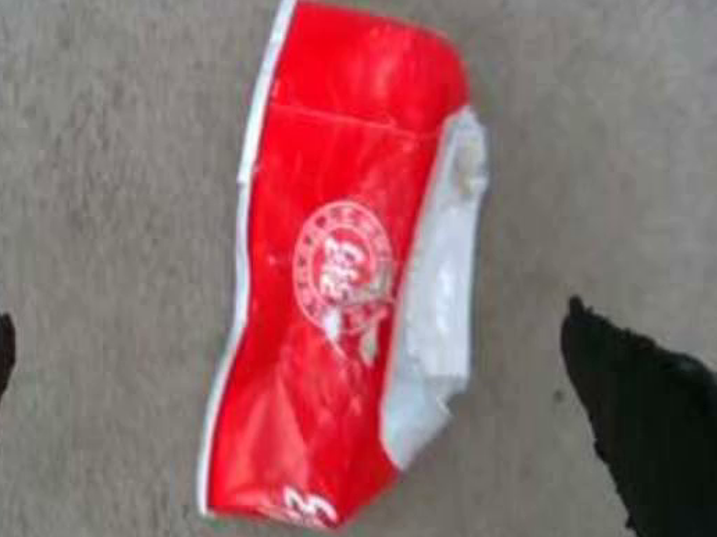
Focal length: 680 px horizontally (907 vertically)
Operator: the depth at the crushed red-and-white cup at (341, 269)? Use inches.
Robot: approx. 10.8 inches
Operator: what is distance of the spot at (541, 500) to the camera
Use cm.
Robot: approx. 26.4 centimeters
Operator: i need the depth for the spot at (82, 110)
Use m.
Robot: approx. 0.292 meters
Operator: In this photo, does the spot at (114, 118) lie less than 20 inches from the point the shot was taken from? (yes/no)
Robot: yes
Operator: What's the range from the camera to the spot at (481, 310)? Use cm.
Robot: approx. 27.6 centimeters
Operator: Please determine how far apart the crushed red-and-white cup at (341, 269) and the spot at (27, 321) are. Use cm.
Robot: approx. 13.7 centimeters
